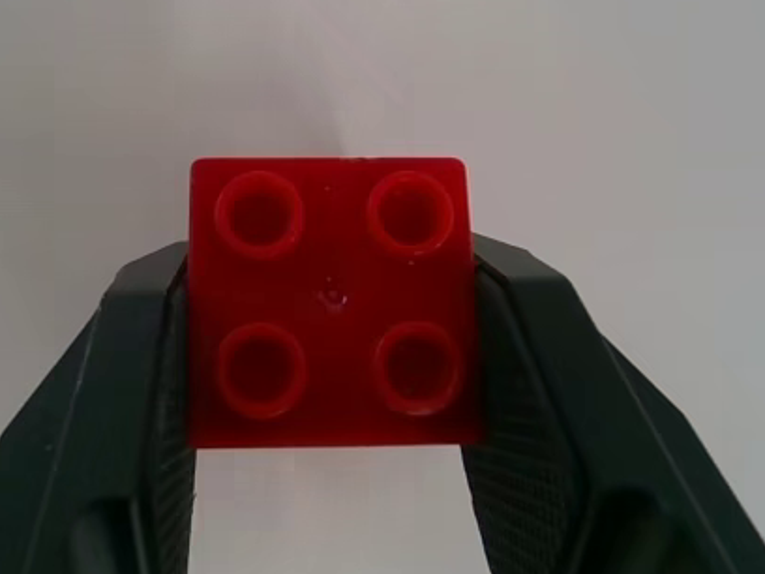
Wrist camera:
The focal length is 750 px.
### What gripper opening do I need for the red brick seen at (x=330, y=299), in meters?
About 0.030 m across.

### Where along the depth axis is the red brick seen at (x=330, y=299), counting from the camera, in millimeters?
Somewhere near 79 mm.

